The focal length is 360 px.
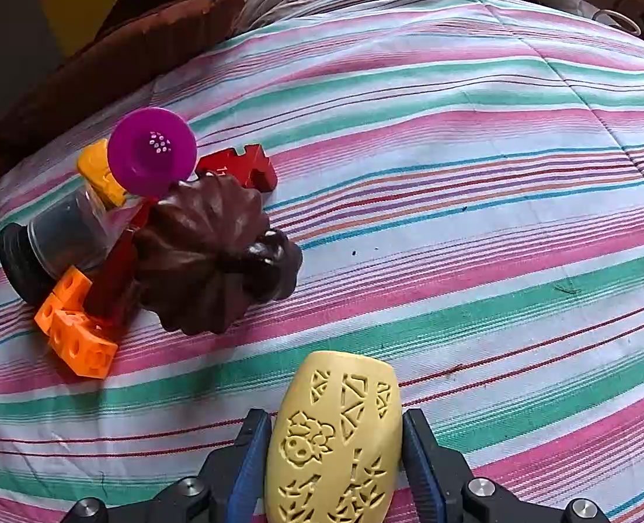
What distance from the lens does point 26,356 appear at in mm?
168

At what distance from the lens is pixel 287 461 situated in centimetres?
9.6

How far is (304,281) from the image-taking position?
0.157 m

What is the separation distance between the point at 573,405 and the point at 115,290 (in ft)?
0.686

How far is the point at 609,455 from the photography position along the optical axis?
91 millimetres

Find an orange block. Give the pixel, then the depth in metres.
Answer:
(74, 333), 0.143 metres

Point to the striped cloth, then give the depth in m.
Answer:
(512, 243), 0.148 m

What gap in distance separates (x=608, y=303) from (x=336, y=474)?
13.8cm

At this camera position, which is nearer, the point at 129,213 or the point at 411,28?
the point at 129,213

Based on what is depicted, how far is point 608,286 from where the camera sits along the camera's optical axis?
128mm

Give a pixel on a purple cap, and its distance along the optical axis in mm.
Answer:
[153, 152], 193 mm

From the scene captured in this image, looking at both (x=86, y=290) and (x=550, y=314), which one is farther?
(x=86, y=290)

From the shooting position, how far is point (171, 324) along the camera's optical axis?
0.408 ft

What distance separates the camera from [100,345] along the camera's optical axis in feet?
0.476

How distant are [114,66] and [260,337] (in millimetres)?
313

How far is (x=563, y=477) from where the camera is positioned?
9.3cm

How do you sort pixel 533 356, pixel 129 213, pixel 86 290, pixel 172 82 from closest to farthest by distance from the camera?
1. pixel 533 356
2. pixel 86 290
3. pixel 129 213
4. pixel 172 82

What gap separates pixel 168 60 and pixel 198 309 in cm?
28.7

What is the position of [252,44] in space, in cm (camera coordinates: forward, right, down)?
(29.0, -6.5, -20.8)

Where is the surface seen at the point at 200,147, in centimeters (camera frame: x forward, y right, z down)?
(22.1, -8.0, -7.7)
